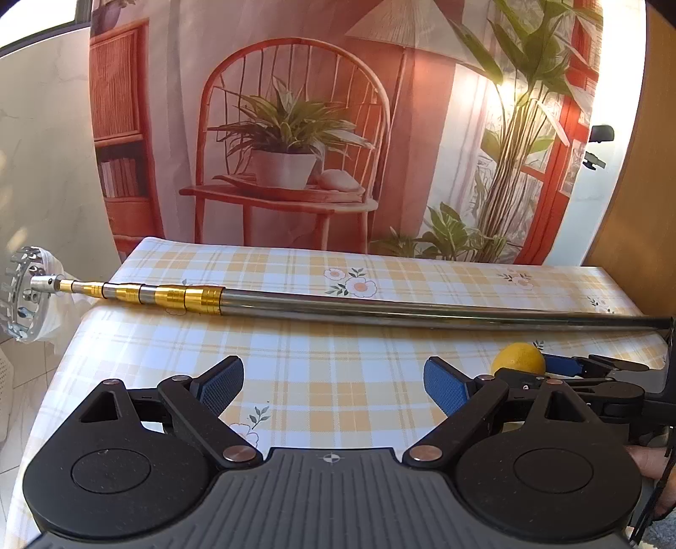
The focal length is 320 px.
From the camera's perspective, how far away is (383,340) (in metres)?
0.316

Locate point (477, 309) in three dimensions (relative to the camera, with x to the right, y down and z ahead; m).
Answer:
(0.160, 0.026, 0.322)

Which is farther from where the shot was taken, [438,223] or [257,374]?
[438,223]

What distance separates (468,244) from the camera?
72.6 cm

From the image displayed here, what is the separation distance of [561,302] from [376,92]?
1.665 feet

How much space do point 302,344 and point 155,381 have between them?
0.478ft

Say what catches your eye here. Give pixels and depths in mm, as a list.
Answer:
- telescopic metal pole (380, 305): 317 mm

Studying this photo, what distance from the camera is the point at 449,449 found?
0.060m

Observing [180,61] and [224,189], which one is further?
[224,189]

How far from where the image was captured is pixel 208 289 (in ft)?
1.011

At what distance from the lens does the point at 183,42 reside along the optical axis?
455 millimetres

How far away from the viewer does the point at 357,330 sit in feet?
1.058

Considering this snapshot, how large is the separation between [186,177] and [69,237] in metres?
0.599

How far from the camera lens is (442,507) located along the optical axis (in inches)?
1.70

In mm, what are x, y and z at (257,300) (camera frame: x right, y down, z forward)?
(-73, 15, 309)

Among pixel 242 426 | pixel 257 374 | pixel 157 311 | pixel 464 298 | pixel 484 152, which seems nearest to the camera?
pixel 242 426

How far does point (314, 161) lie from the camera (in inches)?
24.97

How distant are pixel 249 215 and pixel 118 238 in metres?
0.416
